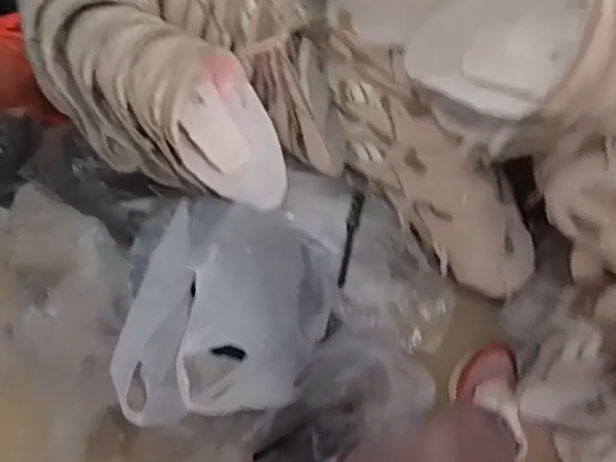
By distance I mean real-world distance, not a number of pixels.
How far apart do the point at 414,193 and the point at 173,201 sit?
33.0cm

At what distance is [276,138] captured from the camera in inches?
32.13

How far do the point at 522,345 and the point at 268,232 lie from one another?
1.385 feet

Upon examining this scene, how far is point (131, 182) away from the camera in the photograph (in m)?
1.247

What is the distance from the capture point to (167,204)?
28.77 inches

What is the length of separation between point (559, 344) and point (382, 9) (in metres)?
0.517

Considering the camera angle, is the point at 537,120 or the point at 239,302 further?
the point at 239,302

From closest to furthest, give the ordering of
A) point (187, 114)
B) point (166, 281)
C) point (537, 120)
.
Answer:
point (537, 120)
point (166, 281)
point (187, 114)

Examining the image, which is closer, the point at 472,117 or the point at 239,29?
the point at 472,117

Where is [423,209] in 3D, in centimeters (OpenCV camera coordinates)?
(15.9, -2.9, 79.4)

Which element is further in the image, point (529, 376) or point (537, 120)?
point (529, 376)

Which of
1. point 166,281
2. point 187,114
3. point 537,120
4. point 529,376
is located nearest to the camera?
point 537,120

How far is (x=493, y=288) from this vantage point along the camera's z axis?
79.4cm

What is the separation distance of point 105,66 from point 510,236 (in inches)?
23.28

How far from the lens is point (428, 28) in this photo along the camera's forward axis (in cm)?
68.7

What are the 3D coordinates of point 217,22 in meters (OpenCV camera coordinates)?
(-0.137, -0.305, 0.829)

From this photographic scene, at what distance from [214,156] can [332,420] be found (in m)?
0.376

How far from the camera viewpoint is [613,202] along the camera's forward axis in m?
0.599

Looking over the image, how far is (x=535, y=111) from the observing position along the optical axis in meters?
0.570

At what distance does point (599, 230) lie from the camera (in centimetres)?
61.7

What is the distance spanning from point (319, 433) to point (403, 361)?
0.166m

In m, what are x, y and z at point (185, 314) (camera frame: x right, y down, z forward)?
(-0.150, 0.102, 0.657)

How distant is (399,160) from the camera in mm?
771
